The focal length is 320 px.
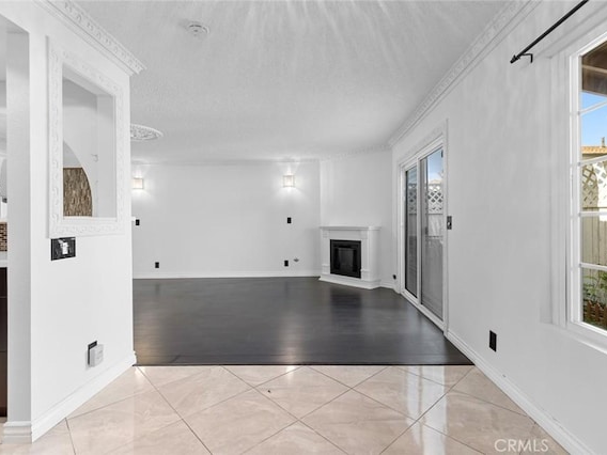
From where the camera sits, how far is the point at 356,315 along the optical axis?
382 cm

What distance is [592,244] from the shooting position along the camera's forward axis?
153cm

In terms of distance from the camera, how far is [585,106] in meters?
1.55

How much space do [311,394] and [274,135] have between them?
3694mm

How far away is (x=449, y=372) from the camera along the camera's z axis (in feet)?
7.68

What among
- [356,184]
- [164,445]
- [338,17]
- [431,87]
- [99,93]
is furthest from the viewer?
[356,184]

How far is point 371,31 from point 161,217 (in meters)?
5.86

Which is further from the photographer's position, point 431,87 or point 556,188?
point 431,87

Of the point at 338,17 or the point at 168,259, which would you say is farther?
the point at 168,259

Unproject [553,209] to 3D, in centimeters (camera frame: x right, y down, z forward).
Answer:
(134, -10, 167)

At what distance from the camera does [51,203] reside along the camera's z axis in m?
1.82

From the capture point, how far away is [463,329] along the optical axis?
2.70 m

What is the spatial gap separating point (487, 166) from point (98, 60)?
9.38 feet

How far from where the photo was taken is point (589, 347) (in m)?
1.41

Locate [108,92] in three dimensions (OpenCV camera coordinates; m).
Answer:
(-1.41, -0.98, 2.34)

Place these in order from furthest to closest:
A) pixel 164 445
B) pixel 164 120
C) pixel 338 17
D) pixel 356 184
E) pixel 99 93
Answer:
1. pixel 356 184
2. pixel 164 120
3. pixel 99 93
4. pixel 338 17
5. pixel 164 445

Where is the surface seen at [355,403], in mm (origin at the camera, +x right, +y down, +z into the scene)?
(325, 1091, 1965)

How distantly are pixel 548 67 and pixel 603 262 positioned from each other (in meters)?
1.06

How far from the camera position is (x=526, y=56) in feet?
5.99

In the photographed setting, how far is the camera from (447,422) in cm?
176

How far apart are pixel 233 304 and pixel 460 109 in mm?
3560

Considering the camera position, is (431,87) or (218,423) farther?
(431,87)

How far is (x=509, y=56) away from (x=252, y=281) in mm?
5238
